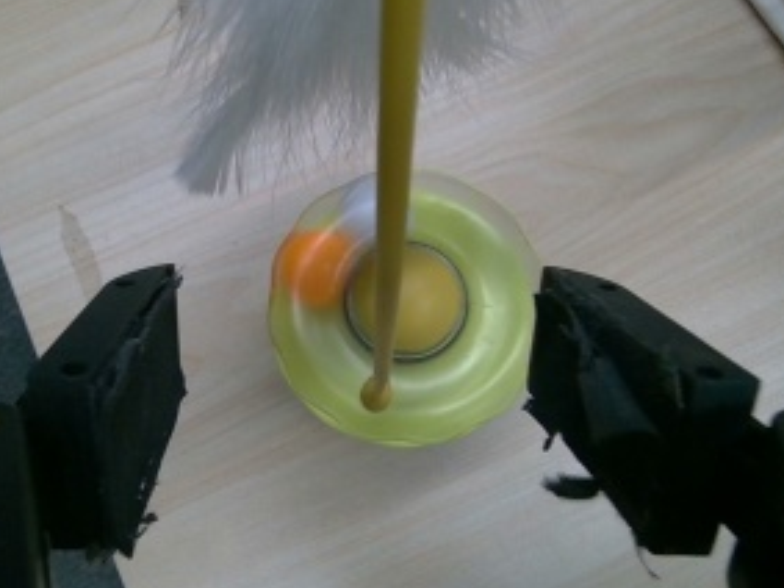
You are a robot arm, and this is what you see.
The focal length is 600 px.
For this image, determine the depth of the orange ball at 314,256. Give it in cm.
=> 18.2 centimeters
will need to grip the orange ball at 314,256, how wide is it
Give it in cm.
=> 2.3 centimeters
